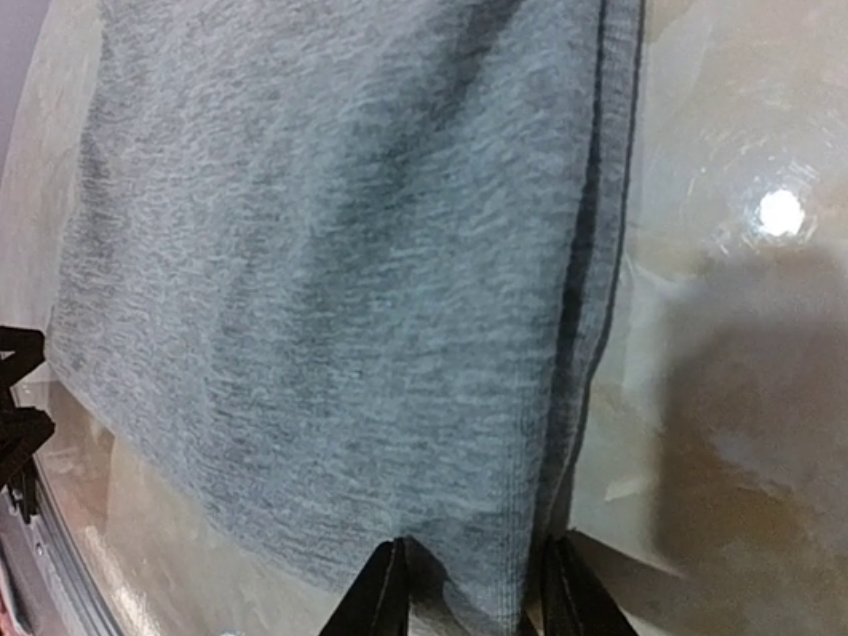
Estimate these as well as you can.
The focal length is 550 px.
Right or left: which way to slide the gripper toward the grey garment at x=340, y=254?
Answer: I'm going with left.
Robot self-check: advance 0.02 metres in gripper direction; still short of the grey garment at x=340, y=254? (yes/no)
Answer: yes
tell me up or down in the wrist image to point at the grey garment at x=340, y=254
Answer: It has to go up to point at the grey garment at x=340, y=254.
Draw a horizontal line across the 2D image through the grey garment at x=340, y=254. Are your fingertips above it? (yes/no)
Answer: No.
